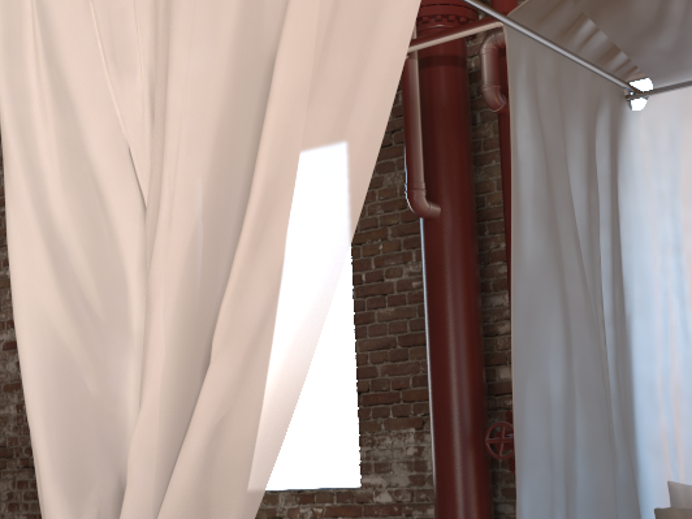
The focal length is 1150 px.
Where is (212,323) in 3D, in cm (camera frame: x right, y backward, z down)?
(-16, -139, 8)

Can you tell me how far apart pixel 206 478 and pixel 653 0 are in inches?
84.1

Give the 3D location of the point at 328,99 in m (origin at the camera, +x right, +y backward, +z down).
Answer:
(-0.02, -1.30, -0.18)

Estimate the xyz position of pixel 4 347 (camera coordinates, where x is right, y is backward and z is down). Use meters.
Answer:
(-2.13, -7.38, 0.56)

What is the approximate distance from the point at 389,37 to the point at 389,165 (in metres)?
4.34

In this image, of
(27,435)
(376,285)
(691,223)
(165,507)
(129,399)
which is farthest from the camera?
(27,435)

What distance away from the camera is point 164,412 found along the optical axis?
1.37 m

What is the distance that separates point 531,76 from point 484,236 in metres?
2.33

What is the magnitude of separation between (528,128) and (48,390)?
1.74 meters

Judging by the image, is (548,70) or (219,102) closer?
(219,102)

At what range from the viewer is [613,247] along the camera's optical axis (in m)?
3.32

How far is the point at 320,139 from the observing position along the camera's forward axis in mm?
1304

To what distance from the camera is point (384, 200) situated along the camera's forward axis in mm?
5646

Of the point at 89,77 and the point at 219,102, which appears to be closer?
the point at 219,102

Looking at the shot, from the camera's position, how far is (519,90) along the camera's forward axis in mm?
2927

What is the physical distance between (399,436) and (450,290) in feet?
2.81

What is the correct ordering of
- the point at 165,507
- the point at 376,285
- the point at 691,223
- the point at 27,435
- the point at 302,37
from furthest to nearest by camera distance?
the point at 27,435, the point at 376,285, the point at 691,223, the point at 165,507, the point at 302,37

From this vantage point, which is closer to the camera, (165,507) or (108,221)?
(165,507)

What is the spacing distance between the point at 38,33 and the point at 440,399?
11.8 ft

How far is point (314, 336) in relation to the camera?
1.39 meters

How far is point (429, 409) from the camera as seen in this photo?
16.5 feet

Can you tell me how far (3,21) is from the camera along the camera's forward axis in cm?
158

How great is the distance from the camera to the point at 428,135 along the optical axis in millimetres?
5129
